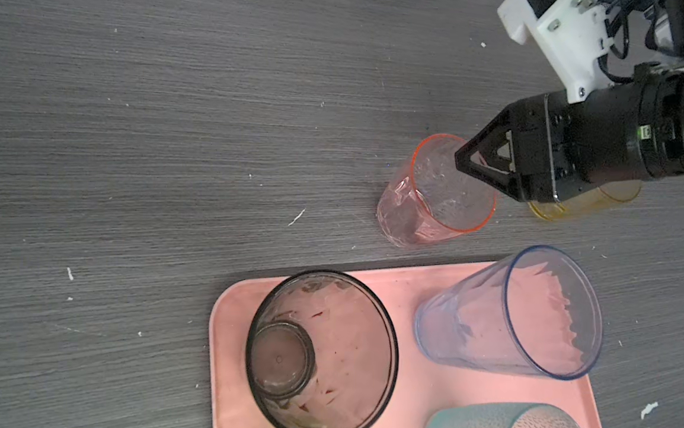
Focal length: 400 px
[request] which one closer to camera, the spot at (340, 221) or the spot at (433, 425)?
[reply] spot at (433, 425)
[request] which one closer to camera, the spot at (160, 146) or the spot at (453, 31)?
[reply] spot at (160, 146)
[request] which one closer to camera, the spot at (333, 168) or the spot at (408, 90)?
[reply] spot at (333, 168)
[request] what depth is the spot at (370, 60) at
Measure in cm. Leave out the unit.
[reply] 47.1
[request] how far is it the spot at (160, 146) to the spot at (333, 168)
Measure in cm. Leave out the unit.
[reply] 16.4
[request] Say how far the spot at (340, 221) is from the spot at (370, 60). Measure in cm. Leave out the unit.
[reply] 19.3
